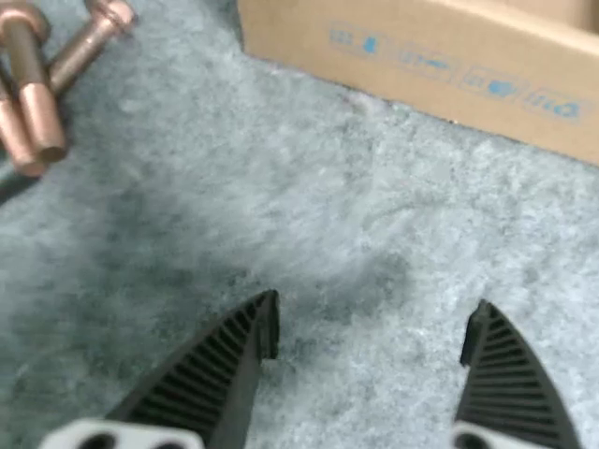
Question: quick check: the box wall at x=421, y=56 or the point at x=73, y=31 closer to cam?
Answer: The box wall at x=421, y=56

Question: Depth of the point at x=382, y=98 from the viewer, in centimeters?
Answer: 16.3 centimetres

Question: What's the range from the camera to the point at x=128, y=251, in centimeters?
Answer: 14.4 centimetres

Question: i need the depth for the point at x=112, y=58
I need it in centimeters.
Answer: 16.1 centimetres

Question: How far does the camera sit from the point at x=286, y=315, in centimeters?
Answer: 14.1 centimetres

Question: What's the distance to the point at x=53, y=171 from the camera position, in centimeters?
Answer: 14.9 centimetres

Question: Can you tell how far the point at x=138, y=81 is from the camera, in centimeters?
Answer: 15.9 centimetres

